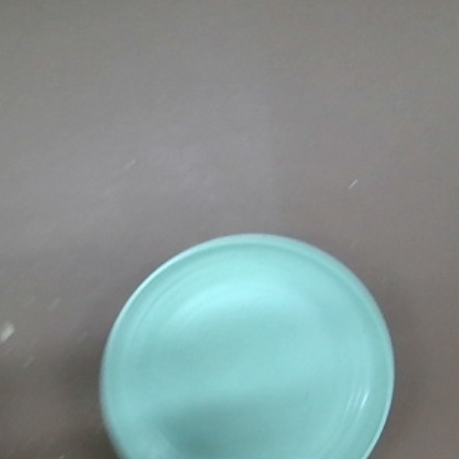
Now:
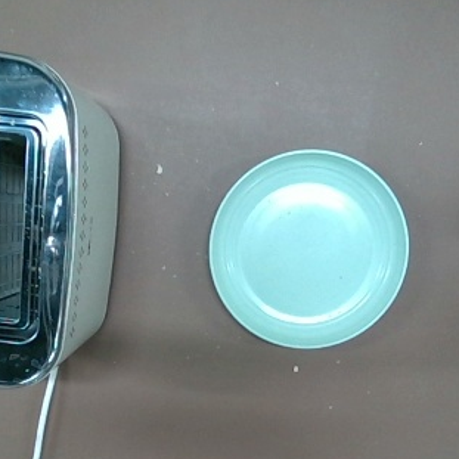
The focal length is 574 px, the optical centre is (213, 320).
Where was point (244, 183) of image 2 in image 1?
[128, 317]
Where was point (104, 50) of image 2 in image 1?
out of view
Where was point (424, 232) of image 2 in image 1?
[397, 298]
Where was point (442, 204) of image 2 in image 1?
[408, 253]
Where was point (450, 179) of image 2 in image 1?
[409, 217]
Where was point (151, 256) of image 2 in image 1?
[35, 450]
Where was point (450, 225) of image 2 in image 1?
[429, 277]
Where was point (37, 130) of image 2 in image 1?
out of view
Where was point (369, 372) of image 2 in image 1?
out of view
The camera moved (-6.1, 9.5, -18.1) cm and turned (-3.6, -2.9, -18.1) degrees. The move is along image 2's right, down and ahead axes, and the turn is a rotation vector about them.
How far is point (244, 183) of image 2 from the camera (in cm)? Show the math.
Same point in image 1: (128, 317)
Lens distortion: small
Corrected for the turn = (128, 317) rotated by (3.6, 2.9, 18.1) degrees = (168, 260)
Parallax in y = 260 - 183 = 77 px
Pixels from centre = 260 - 320 = -60 px
Depth = (focal length × move down - pixels from centre × move ahead) / parallax = (574 × 9.5 - (-60) × (-18.1)) / 77 = (5453 - 1086) / 77 = 4367 / 77 = 56.7 cm
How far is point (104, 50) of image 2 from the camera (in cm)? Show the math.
Same point in image 1: out of view, so can't triangulate
Depth ≈ 56.5 cm
